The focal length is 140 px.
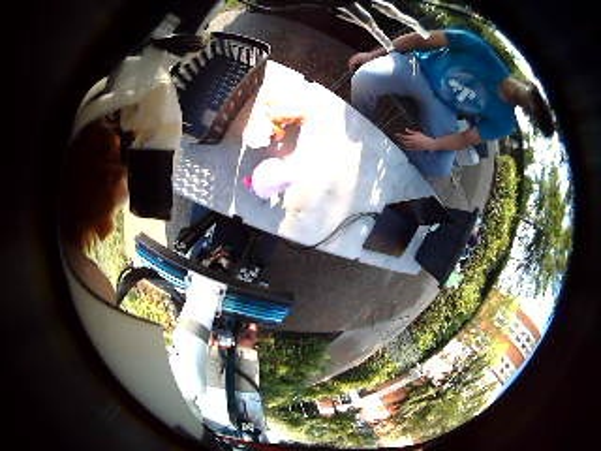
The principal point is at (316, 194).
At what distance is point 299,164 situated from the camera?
488 mm

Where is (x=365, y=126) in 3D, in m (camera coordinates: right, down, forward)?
(0.213, -0.337, 0.511)

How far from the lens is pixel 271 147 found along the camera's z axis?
0.446m

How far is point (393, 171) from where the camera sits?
1.978 ft

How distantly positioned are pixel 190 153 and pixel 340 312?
212.4cm

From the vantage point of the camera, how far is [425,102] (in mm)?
485

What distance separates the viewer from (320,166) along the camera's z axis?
0.509 m

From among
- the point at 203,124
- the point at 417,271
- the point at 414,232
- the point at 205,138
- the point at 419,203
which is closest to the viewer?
the point at 205,138

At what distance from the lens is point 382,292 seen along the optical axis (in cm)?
168.0

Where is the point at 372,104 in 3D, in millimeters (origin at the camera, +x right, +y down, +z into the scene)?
(292, -515, 563)

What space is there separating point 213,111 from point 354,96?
24.48 inches

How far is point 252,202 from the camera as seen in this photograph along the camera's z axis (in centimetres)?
48.8

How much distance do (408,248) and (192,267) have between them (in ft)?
3.608

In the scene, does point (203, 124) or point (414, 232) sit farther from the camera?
point (414, 232)

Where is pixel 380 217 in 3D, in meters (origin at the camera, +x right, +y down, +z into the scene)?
(0.315, 0.040, 0.630)

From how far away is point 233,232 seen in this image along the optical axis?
66.3 cm

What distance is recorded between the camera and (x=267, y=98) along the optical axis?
39.4 cm

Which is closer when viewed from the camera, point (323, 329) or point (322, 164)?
point (322, 164)

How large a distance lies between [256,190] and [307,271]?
1055mm

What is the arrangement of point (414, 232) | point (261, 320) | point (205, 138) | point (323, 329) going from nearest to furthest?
point (205, 138) → point (261, 320) → point (414, 232) → point (323, 329)

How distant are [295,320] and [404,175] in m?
1.842

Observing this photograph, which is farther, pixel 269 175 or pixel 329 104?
pixel 329 104

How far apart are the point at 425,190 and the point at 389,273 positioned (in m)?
1.334
